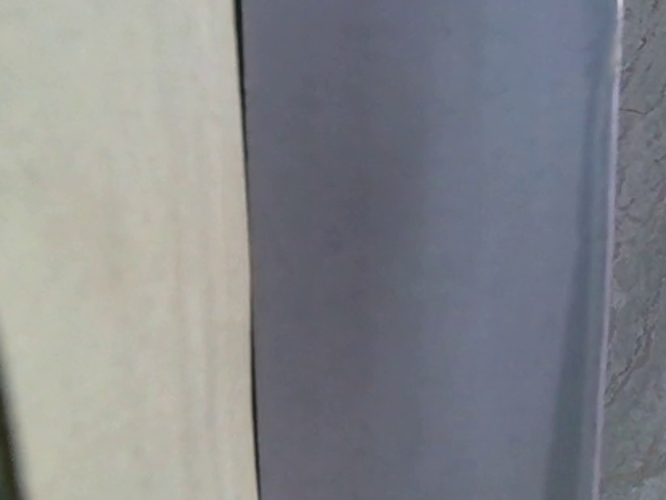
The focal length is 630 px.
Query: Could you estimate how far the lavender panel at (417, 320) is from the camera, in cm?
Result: 4.9
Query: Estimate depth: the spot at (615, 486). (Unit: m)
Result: 0.175
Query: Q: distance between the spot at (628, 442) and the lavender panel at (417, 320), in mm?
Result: 157
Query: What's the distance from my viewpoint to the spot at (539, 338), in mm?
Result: 48
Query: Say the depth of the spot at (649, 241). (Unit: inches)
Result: 6.8
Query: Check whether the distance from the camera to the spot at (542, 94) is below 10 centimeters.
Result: Yes
